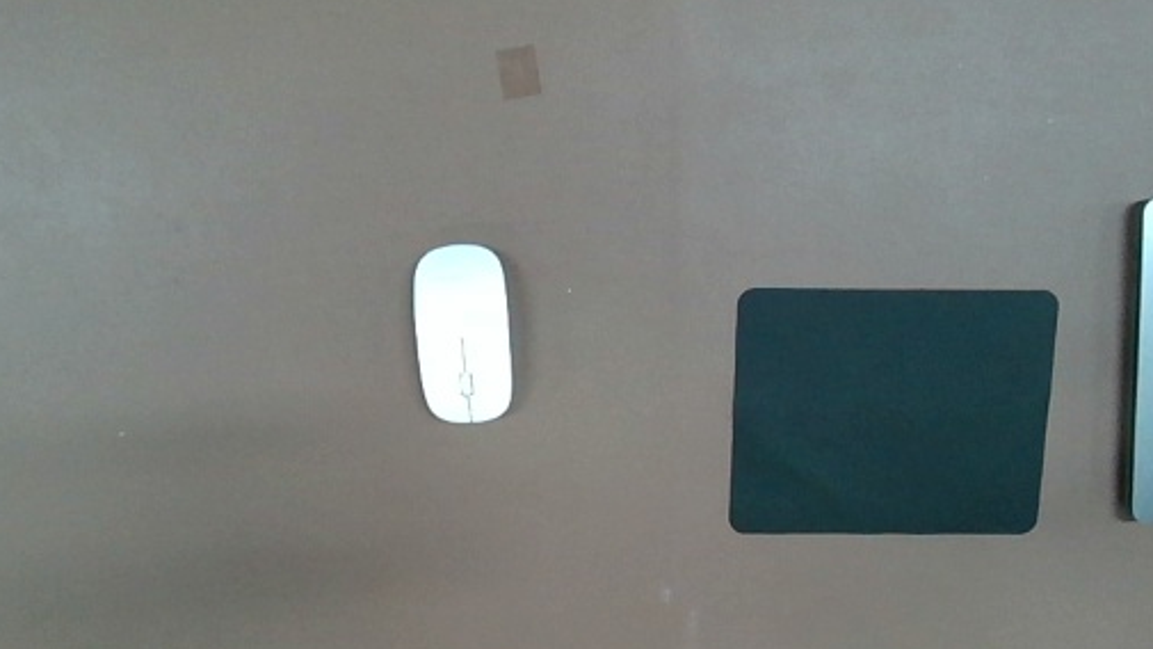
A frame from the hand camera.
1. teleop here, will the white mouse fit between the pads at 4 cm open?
No
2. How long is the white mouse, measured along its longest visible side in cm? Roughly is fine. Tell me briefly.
around 11 cm
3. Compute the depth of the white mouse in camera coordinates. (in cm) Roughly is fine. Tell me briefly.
55 cm, roughly.
